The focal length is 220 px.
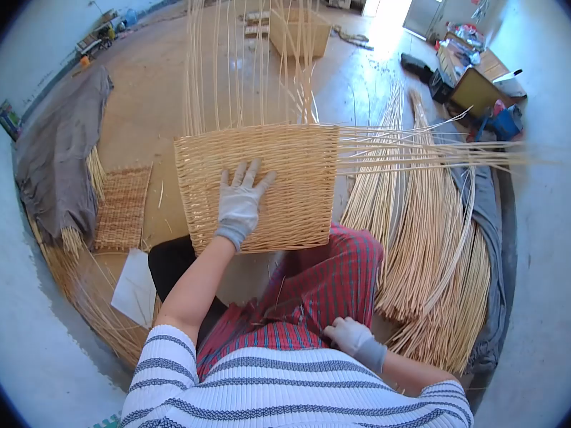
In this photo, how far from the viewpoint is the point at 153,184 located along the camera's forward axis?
1040 millimetres

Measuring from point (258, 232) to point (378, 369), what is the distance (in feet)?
1.488

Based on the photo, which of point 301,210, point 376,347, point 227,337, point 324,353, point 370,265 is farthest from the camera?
point 301,210

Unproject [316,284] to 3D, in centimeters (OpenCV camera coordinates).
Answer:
(8.4, 19.5, 58.4)

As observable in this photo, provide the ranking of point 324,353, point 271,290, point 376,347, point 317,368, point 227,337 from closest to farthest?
point 317,368, point 324,353, point 376,347, point 227,337, point 271,290

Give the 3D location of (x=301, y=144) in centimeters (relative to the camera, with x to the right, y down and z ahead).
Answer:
(3.8, -16.6, 50.8)

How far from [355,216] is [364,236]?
1.640 feet

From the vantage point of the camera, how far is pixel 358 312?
1.639ft

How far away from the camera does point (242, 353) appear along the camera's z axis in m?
0.271

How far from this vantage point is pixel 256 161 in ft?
1.647

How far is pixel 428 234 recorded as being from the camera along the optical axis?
0.898 meters

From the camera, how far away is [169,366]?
0.666 feet

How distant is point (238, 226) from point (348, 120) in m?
1.151

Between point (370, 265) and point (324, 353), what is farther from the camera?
point (370, 265)

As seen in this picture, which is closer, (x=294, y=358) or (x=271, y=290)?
(x=294, y=358)

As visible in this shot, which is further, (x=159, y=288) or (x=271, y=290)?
(x=271, y=290)

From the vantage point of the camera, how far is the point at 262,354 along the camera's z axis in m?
0.278

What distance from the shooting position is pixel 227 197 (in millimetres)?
461

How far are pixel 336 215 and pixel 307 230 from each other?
464mm

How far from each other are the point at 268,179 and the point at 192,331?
0.366 meters

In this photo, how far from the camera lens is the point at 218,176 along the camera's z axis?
0.518 meters

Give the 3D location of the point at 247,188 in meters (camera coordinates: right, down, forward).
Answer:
(-0.085, -0.057, 0.482)

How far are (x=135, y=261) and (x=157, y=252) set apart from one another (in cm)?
50.6
